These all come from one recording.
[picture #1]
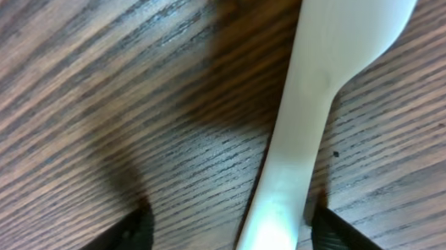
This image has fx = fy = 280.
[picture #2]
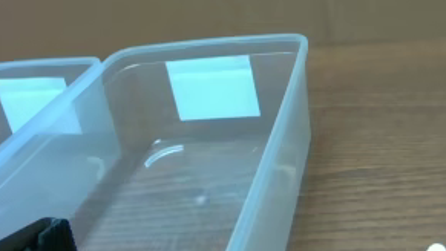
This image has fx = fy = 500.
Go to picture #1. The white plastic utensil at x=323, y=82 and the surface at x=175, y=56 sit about 36 millimetres from each other.
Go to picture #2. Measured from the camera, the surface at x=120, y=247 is 403 millimetres away.
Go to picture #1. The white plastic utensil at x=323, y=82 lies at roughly 67 millimetres from the camera.
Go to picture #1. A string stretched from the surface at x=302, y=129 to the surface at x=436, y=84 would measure 34 millimetres.
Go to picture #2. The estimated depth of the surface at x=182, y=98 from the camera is 489 millimetres.
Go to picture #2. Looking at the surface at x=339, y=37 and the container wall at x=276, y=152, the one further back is the surface at x=339, y=37.
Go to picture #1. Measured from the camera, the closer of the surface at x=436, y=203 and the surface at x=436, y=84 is the surface at x=436, y=84.
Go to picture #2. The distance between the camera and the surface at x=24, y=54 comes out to 789 millimetres.
